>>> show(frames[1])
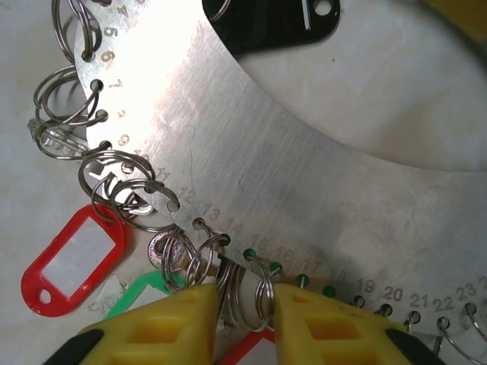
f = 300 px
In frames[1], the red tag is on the left.
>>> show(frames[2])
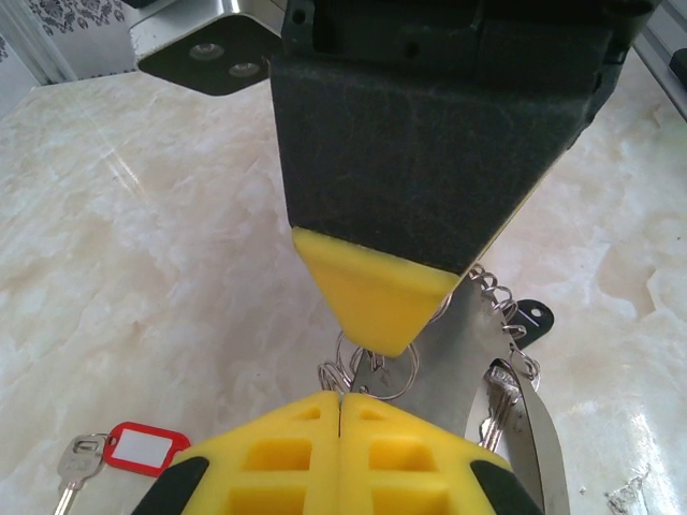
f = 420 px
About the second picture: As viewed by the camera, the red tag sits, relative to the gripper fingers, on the left.
